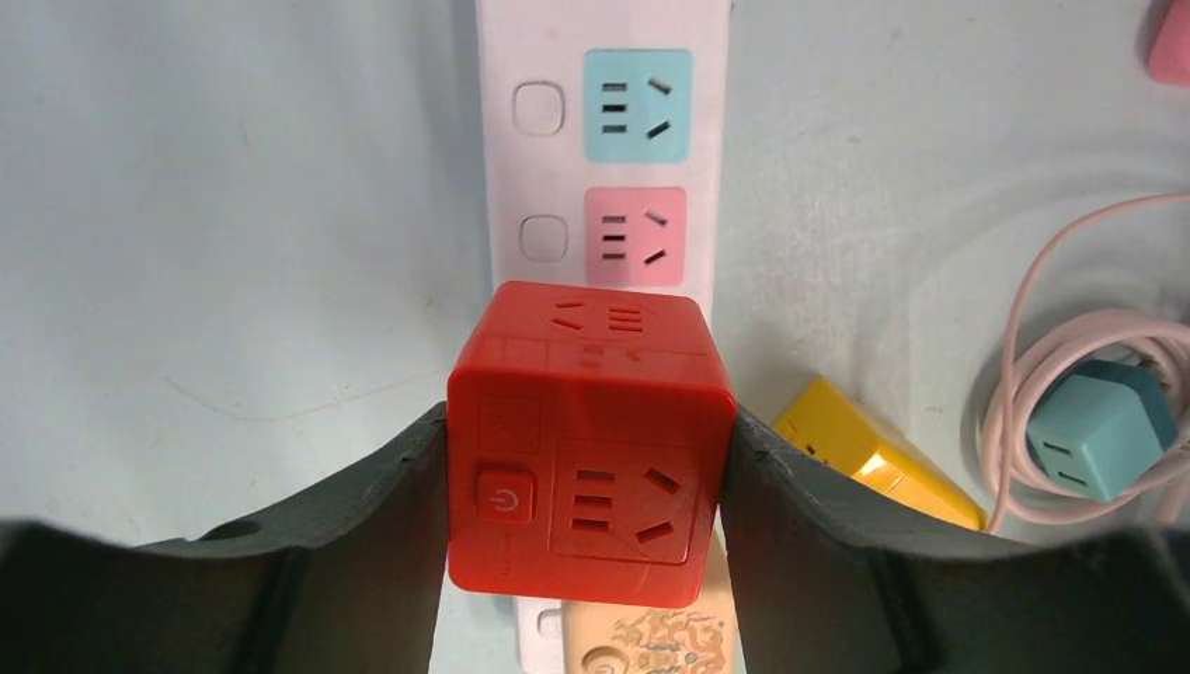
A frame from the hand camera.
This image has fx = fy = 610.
<question>How wide is the red cube at pixel (592, 403) from the gripper's point of view? I need it in cm. Digits only.</question>
<answer>5.6</answer>
<question>To pick up the power button at pixel (505, 483), how wide is it across? I need it in cm. Digits only.</question>
<answer>1.2</answer>
<question>what depth is the power button at pixel (505, 483) at
I need it in cm. Digits only.</question>
<answer>12.4</answer>
